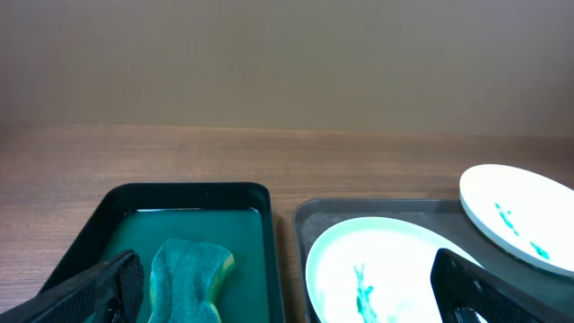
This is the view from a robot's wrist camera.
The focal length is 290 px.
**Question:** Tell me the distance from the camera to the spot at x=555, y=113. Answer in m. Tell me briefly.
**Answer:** Roughly 0.665 metres.

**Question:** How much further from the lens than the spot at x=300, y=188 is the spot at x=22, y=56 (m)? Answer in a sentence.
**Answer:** It's 0.073 metres farther away.

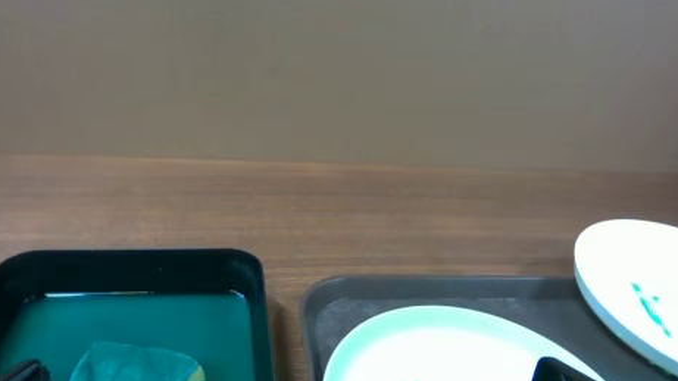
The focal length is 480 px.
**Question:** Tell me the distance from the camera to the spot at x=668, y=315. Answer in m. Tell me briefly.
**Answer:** Roughly 0.401 metres.

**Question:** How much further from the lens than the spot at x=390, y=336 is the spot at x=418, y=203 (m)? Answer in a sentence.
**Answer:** It's 0.227 metres farther away.

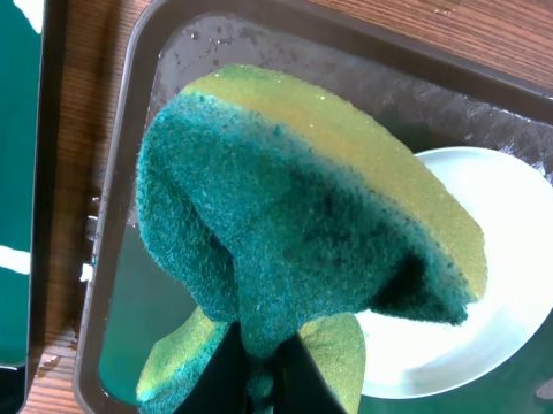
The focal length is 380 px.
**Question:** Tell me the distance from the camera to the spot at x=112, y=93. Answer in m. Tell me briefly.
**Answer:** Roughly 0.197 metres.

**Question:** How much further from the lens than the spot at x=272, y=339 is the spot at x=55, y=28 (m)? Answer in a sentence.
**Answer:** It's 0.103 metres farther away.

